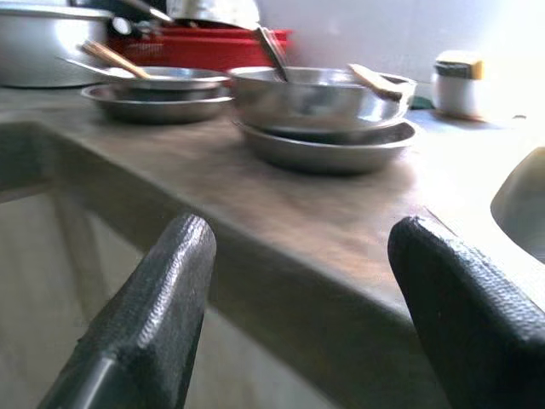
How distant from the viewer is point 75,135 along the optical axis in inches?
13.05

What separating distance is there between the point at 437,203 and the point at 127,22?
2.184 ft

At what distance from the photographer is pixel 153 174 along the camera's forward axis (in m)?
0.244

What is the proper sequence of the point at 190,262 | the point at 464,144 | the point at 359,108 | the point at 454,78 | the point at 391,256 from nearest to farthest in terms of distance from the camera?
the point at 190,262, the point at 391,256, the point at 359,108, the point at 464,144, the point at 454,78

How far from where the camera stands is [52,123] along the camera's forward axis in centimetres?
37.4

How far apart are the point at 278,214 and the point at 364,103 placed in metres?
0.106

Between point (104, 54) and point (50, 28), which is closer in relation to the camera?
point (104, 54)

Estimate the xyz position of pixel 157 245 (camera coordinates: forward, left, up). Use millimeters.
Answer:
(78, 26, -10)

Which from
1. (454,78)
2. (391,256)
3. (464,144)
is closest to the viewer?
(391,256)

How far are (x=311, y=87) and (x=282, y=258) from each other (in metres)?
0.122

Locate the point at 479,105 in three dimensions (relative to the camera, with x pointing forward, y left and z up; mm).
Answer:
(487, -293, 135)

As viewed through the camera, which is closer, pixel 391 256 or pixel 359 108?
pixel 391 256

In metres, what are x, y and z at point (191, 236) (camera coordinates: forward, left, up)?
(0.085, 0.020, -0.009)

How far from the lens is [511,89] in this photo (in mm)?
473

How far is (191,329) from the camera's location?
0.075m

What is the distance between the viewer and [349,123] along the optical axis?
0.244m

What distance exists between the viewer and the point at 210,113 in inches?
16.10

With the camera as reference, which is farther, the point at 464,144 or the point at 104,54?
the point at 464,144

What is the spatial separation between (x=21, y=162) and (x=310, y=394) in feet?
1.319

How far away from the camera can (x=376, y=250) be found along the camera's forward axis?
0.164m

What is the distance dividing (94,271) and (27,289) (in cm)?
7.9

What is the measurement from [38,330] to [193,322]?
0.529 m

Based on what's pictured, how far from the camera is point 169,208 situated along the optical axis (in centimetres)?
22.6
